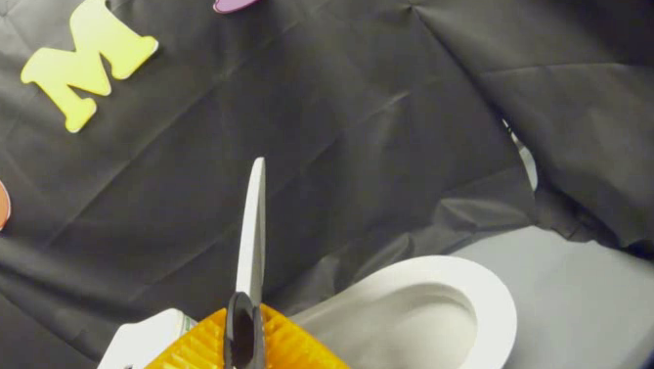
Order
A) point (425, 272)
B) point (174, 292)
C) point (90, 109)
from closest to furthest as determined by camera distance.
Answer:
point (425, 272)
point (90, 109)
point (174, 292)

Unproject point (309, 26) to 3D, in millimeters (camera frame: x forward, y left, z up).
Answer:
(871, 24, 560)

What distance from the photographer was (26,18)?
52.5 centimetres

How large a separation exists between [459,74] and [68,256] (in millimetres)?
1535

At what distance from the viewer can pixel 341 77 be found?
37.33 inches

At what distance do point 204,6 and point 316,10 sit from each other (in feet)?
1.12

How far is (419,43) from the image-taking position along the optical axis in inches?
34.24

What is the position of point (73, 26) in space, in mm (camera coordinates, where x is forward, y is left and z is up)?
(614, 735, 587)

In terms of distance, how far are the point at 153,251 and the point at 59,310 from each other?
624 millimetres

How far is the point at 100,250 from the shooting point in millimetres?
868

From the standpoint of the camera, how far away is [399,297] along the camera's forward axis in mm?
506

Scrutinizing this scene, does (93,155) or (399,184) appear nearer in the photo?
(93,155)

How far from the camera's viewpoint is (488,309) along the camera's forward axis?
0.37m

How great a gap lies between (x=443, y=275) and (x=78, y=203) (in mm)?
1053

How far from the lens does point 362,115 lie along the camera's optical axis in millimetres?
1003

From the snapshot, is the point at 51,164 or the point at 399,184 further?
the point at 399,184

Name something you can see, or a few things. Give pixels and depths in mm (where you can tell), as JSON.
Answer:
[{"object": "toilet lid", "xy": [252, 232]}, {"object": "toilet bowl", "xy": [423, 330], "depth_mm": 494}, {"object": "black cloth wall", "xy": [296, 124], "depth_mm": 960}, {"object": "cistern", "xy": [145, 345]}]

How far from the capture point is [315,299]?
1.19 metres
